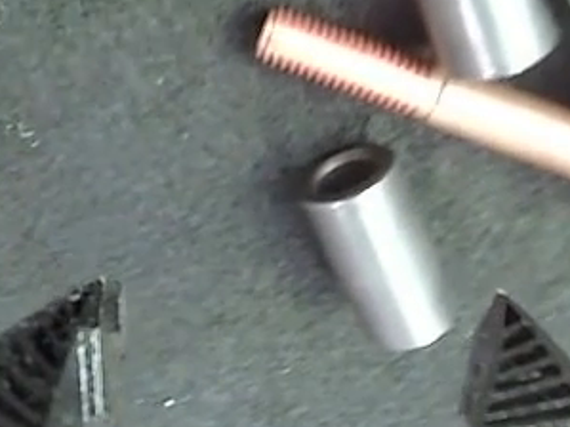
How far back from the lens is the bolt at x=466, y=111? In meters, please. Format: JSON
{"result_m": 0.156}
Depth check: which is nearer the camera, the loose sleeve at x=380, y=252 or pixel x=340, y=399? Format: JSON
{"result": "loose sleeve at x=380, y=252"}
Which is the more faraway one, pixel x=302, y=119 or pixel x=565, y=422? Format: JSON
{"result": "pixel x=302, y=119"}
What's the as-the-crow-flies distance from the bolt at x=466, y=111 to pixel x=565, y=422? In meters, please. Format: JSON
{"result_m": 0.068}
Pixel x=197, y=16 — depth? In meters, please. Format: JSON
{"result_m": 0.151}
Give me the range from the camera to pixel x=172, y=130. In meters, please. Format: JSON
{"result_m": 0.162}
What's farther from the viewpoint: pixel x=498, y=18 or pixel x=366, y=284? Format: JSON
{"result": "pixel x=366, y=284"}
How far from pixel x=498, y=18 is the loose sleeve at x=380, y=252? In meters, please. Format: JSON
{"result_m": 0.052}
